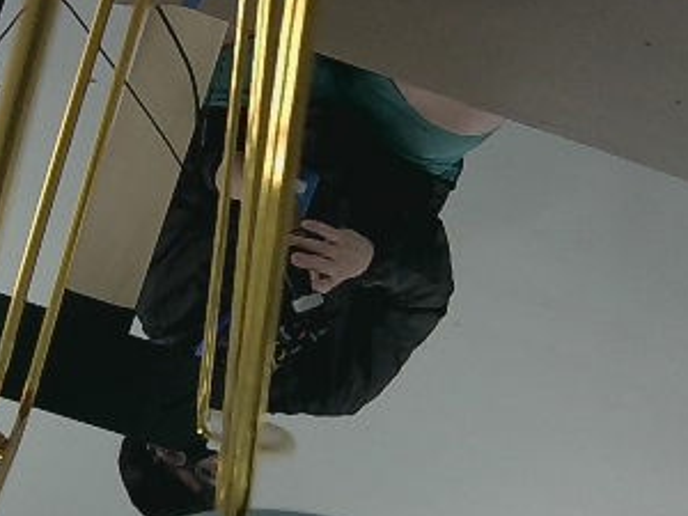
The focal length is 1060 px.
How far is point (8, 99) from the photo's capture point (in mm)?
114

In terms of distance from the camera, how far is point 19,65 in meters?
0.116

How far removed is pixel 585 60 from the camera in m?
0.434

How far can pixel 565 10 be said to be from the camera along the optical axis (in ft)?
1.184
